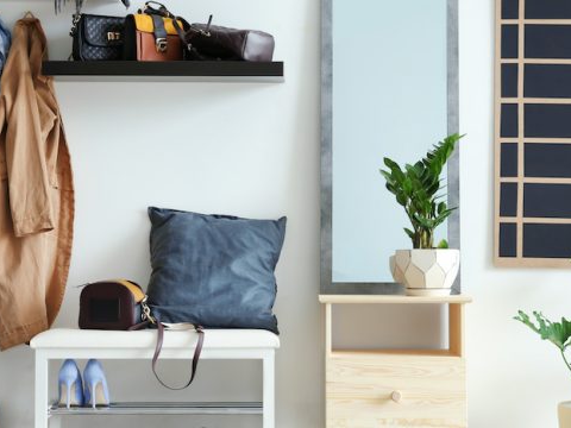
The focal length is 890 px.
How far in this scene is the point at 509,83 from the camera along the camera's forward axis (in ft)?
10.6

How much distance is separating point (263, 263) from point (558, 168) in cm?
112

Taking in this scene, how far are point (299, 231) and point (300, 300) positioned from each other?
0.81 feet

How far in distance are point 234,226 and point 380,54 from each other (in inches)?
32.0

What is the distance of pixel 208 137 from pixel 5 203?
747 millimetres

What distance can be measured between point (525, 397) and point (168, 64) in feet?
5.65

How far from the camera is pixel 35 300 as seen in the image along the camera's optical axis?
301cm

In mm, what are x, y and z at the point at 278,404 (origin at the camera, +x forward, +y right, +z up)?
(3178, -24, -682)

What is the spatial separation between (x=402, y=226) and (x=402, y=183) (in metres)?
0.33

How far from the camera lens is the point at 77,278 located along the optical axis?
318 centimetres

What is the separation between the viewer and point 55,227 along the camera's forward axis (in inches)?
122

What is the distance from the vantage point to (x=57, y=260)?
313 centimetres

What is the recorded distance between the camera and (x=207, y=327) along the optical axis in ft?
9.66

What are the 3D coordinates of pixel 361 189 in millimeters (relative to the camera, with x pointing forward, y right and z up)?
(3181, 269, 87)

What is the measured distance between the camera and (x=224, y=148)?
3212 mm

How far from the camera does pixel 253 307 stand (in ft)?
9.71

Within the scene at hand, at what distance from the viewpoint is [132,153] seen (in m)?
3.20

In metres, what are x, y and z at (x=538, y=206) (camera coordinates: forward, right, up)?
(3.22, 0.91, 0.03)
